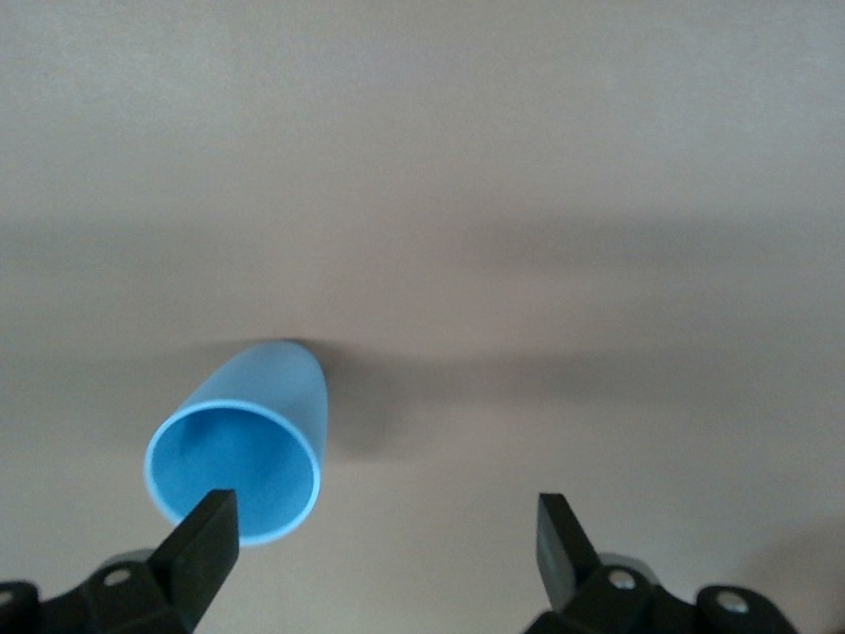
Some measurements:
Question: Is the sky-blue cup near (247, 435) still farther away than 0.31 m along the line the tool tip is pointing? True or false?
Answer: False.

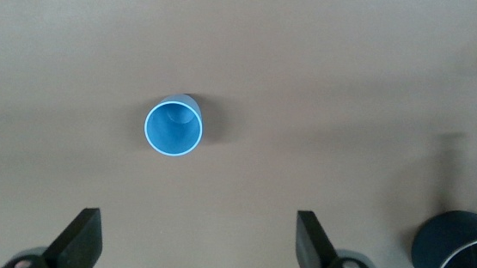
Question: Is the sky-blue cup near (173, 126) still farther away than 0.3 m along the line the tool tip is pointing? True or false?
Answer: True.

